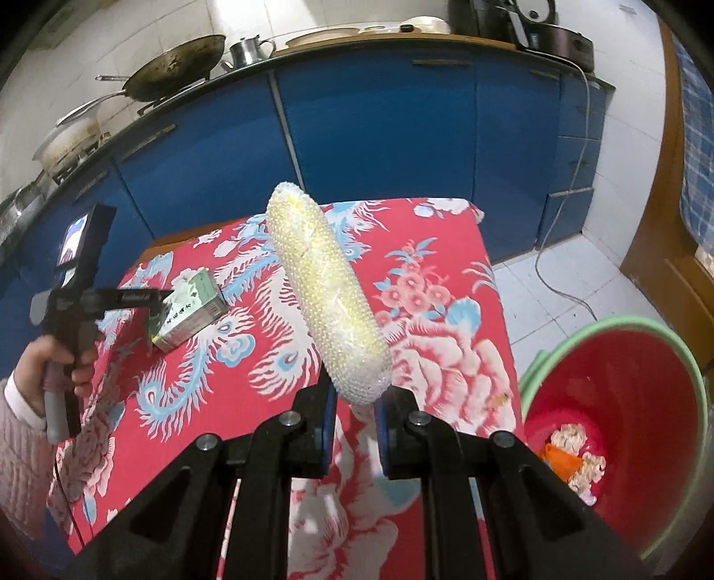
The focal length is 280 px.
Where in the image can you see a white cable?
(549, 287)

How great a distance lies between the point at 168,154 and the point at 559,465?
0.86m

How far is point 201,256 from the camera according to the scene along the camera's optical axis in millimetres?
342

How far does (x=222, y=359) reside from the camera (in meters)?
0.21

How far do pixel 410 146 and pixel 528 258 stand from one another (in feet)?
2.45

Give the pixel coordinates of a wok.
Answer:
(179, 72)

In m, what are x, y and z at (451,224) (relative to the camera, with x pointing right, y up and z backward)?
(0.107, 0.080, -0.284)

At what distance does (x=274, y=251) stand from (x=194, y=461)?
0.918 feet

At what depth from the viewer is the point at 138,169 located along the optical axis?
0.40 meters

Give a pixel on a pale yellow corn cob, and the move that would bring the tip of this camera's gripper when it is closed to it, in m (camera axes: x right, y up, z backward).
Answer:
(326, 295), offset (-0.010, 0.037, 0.047)

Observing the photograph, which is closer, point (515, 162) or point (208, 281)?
point (208, 281)

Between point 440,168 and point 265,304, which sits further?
point 440,168

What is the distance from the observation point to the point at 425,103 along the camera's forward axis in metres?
0.50

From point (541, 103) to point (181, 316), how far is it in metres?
0.99

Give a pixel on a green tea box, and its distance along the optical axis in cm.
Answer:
[192, 308], 23.2 cm

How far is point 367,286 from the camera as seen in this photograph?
0.24 metres

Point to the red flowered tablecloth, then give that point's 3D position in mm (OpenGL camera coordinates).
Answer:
(429,277), at (65, 16, -237)

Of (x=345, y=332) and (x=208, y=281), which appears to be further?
(x=208, y=281)

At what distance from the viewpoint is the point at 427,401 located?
0.532 ft

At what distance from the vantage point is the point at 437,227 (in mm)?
284

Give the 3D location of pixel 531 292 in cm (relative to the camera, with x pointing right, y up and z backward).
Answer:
(65.4, 1.3, -86.8)

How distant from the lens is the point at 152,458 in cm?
15.3
